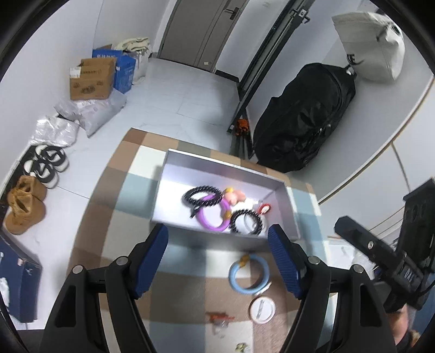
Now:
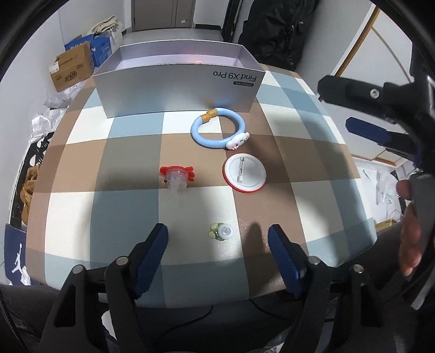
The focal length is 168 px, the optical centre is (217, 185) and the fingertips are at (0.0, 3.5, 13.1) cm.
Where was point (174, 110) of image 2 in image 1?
[215, 248]
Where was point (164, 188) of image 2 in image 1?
[209, 324]
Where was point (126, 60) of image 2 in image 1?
[169, 164]
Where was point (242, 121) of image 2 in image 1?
[267, 271]
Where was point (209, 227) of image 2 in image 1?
[236, 346]
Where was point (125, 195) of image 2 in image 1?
[179, 329]
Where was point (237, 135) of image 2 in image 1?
[262, 284]
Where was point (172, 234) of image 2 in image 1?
out of view
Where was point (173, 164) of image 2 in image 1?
[216, 309]
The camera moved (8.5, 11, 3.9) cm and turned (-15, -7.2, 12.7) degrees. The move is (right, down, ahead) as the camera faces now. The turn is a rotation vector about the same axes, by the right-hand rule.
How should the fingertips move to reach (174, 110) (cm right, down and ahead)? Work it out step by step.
Same point in image 1: (215, 248)
Lens distortion: too large to triangulate
Depth ~ 17.5 cm
Right of the camera ~ -4.8 cm
Down from the camera ~ -8.6 cm
From the fingertips = (right, down, depth) - fingertips = (-4.8, -8.6, 17.5) - (0.0, 3.5, 13.1) = (-4.8, -12.1, 4.4) cm
Would the fingertips close on that exact spot? no
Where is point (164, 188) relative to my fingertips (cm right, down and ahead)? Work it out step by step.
Same point in image 1: (209, 324)
Lens distortion: too large to triangulate
Depth ~ 13.6 cm
Right of the camera = (x - centre x) * depth / focal length = (164 - 217) * 13.6 / 168 = -4.3 cm
Down from the camera = (y - centre y) * depth / focal length = (188 - 185) * 13.6 / 168 = 0.2 cm
From the fingertips = (right, down, depth) - fingertips = (-4.3, 0.2, 13.6) - (0.0, 3.5, 13.1) = (-4.3, -3.3, 0.5) cm
Would the fingertips close on that exact spot? no
